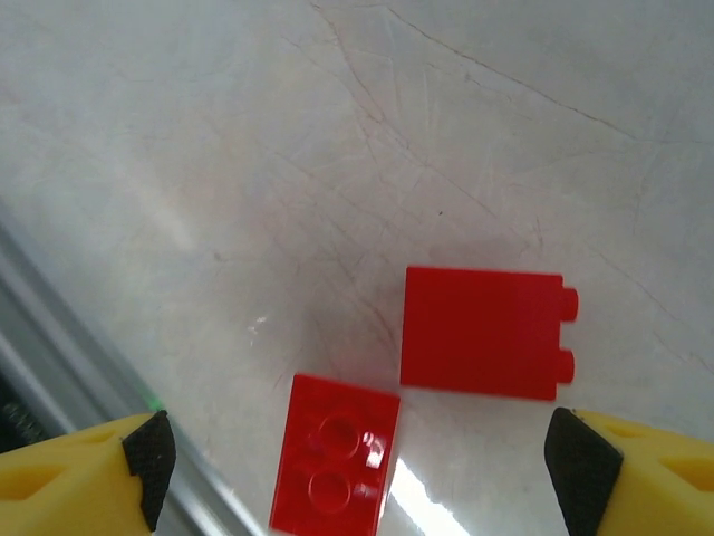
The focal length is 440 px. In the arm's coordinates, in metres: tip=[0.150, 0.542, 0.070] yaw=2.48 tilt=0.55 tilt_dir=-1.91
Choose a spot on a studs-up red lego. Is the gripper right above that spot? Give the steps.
Studs-up red lego: pixel (335, 463)
Going straight down, the gripper lands at: (380, 400)
Offset right in the image ≈ -0.014 m
Offset up in the image ≈ -0.018 m
Image right, in the arm's axes = (cos(yaw), sin(yaw)) = (cos(2.48), sin(2.48)) = (-0.789, 0.614)
Image up, in the arm's axes = (-sin(yaw), cos(yaw)) = (-0.614, -0.789)
Move = offset right × image right + offset up × image up = -0.014 × (-0.789, 0.614) + (-0.018) × (-0.614, -0.789) = (0.022, 0.006) m
Goal = tip + move = (0.150, 0.542) + (0.022, 0.006) = (0.172, 0.548) m
Length of the move = √(0.022² + 0.006²) = 0.023 m
Lined up (within 0.02 m)? 0.023 ≥ 0.02, so no
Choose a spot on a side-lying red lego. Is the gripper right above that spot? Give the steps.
Side-lying red lego: pixel (482, 332)
Going straight down, the gripper lands at: (380, 400)
Offset right in the image ≈ 0.027 m
Offset up in the image ≈ 0.020 m
Image right, in the arm's axes = (cos(yaw), sin(yaw)) = (cos(2.48), sin(2.48)) = (-0.789, 0.614)
Image up, in the arm's axes = (-sin(yaw), cos(yaw)) = (-0.614, -0.789)
Move = offset right × image right + offset up × image up = 0.027 × (-0.789, 0.614) + 0.020 × (-0.614, -0.789) = (-0.034, 0.001) m
Goal = tip + move = (0.150, 0.542) + (-0.034, 0.001) = (0.116, 0.543) m
Length of the move = √((-0.034)² + 0.001²) = 0.034 m
Lined up (within 0.02 m)? 0.034 ≥ 0.02, so no
